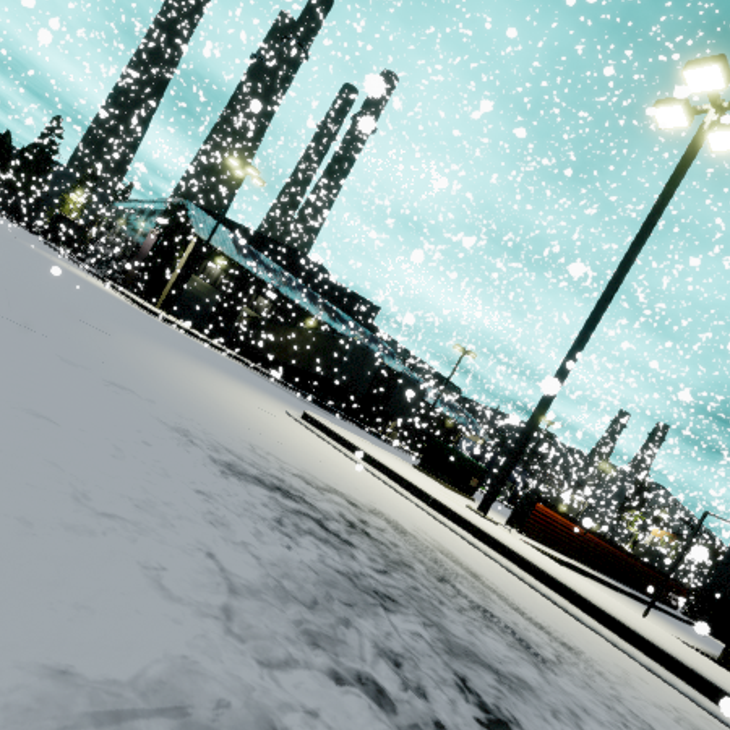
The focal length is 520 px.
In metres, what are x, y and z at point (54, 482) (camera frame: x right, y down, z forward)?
(-1.29, 0.49, 1.99)

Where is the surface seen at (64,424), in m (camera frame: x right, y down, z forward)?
(-1.72, 0.34, 2.79)

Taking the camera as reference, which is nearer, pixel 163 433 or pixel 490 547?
pixel 163 433

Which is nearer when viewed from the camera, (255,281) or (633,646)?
(633,646)

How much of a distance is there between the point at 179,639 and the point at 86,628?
0.95 feet

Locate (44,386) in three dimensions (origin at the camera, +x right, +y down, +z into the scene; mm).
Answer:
(-2145, 152, 3269)

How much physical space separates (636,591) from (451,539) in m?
14.4

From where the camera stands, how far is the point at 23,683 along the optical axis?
3.30 feet

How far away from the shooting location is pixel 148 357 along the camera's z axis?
7.97 m

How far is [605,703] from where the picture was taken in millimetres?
3461

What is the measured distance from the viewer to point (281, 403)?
15.3 metres

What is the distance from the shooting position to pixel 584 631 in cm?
590

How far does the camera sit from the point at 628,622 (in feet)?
21.1

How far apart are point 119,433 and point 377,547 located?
7.17ft

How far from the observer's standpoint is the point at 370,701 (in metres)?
1.79

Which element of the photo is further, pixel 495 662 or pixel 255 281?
pixel 255 281

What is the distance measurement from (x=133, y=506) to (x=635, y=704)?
3931 mm

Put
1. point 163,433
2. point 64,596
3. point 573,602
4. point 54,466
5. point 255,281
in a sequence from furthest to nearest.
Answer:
point 255,281, point 573,602, point 163,433, point 54,466, point 64,596

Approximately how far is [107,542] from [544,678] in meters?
2.84

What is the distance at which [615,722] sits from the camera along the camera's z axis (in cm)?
320

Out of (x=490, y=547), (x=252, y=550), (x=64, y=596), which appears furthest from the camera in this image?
(x=490, y=547)

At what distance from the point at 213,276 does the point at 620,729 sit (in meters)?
41.0

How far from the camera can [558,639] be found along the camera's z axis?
461 centimetres
